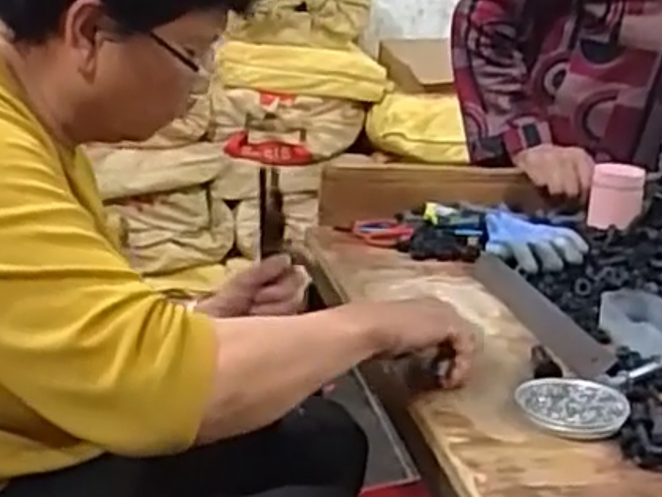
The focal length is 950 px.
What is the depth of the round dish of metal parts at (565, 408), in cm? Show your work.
Endpoints: (513, 393), (628, 417)
Real span ~ 9.7 cm
Span in the image = sqrt((628 - 513)**2 + (417 - 393)**2) = 117 px
Distance from the camera = focal length * real span / span in the image = 950 * 9.7 / 117 = 78.8 cm
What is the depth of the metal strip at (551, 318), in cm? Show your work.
Endpoints: (473, 266), (605, 373)
Real span ~ 17.9 cm
Span in the image = sqrt((605 - 473)**2 + (373 - 266)**2) = 170 px
Distance from the camera = focal length * real span / span in the image = 950 * 17.9 / 170 = 100.0 cm
